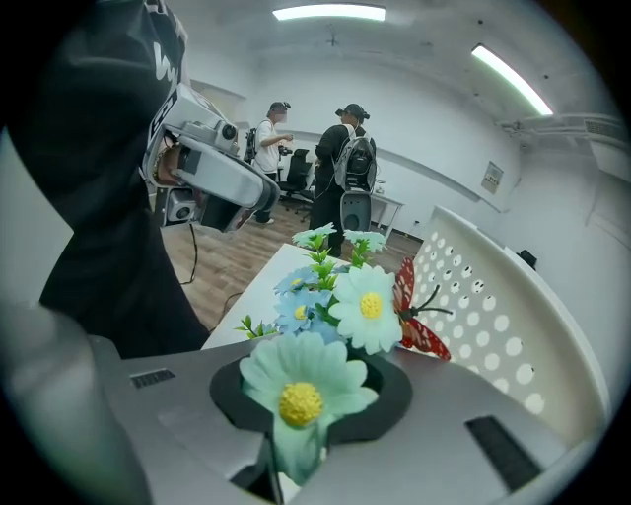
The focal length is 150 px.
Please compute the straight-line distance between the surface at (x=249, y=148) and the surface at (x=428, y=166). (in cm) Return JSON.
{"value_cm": 292.7}

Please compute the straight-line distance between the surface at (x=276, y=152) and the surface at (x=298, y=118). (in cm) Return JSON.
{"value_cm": 147.8}

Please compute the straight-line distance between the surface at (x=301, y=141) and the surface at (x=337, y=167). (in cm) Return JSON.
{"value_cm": 213.1}

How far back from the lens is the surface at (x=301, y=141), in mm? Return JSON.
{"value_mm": 2530}

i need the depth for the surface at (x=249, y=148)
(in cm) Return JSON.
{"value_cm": 154.5}

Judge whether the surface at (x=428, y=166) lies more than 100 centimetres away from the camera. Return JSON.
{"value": true}

